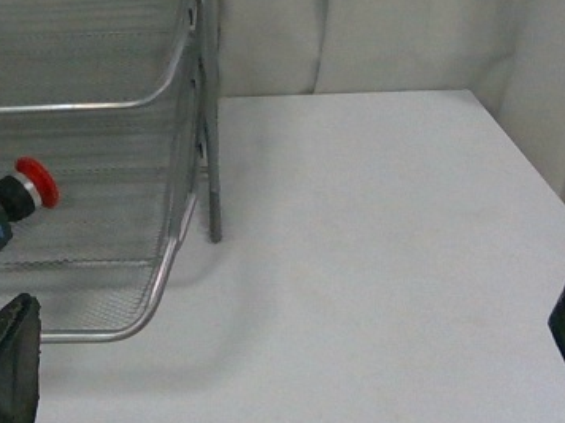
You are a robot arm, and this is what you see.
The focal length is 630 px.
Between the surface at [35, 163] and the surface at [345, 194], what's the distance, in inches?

Just about 11.8 in.

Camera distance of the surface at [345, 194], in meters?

I'd say 0.594 m.

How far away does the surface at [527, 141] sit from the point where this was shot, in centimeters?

73.3 cm from the camera.

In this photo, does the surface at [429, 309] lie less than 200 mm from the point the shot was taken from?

no

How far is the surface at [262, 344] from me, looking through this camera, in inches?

Approximately 17.5 in.

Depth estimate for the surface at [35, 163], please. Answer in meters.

It's about 0.385 m away.

